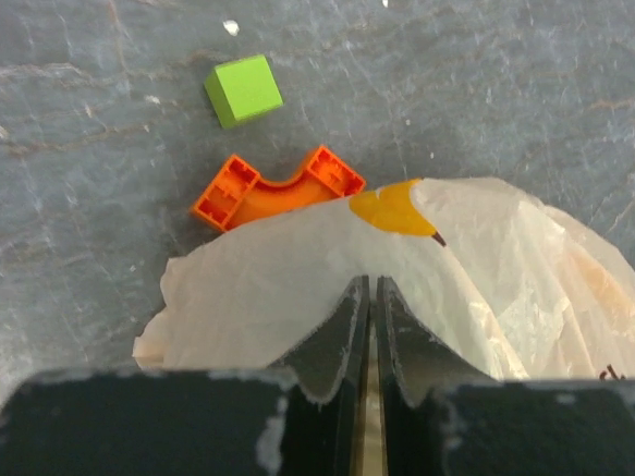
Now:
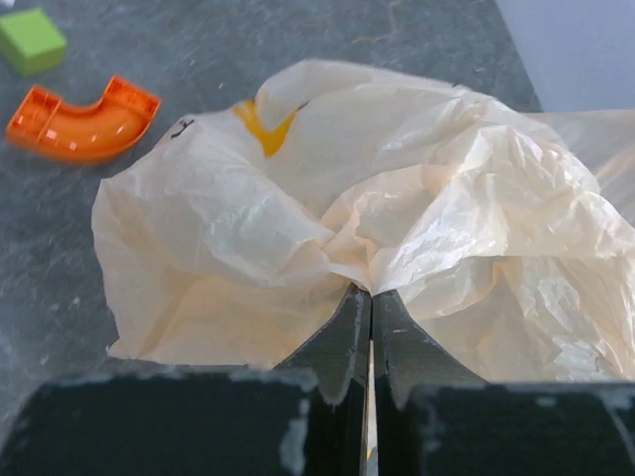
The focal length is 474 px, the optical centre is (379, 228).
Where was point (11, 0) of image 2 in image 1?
[233, 29]
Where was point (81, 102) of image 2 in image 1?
[279, 173]
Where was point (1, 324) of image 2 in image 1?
hidden
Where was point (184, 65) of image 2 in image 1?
[398, 125]
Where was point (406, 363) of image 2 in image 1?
on the gripper
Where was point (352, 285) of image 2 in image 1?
moved
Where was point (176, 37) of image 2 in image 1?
[399, 87]
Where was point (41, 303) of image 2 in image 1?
hidden
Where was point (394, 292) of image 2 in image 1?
moved
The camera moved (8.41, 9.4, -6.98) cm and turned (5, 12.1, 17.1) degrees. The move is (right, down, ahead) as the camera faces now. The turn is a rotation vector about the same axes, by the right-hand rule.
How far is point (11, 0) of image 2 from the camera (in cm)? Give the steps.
In image 1: (233, 29)
Lens distortion: small
Corrected for the turn = (233, 29) rotated by (-5, -12.1, -17.1) degrees = (69, 128)
Disparity in y = 128 − 0 = 128 px
Pixels from centre = 128 − 228 = -100 px
Depth = (focal length × move down − pixels from centre × move ahead) ÷ disparity = (474 × 9.4 − (-100) × (-6.98)) ÷ 128 = (4455.6 − 698) ÷ 128 = 3757.6 ÷ 128 = 29.4 cm
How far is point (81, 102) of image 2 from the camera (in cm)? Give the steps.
In image 1: (279, 173)
Lens distortion: small
Corrected for the turn = (279, 173) rotated by (-5, -12.1, -17.1) degrees = (163, 261)
Disparity in y = 261 − 102 = 159 px
Pixels from centre = 261 − 228 = 33 px
Depth = (focal length × move down − pixels from centre × move ahead) ÷ disparity = (474 × 9.4 − 33 × (-6.98)) ÷ 159 = (4455.6 − (-230.34)) ÷ 159 = 4685.94 ÷ 159 = 29.5 cm
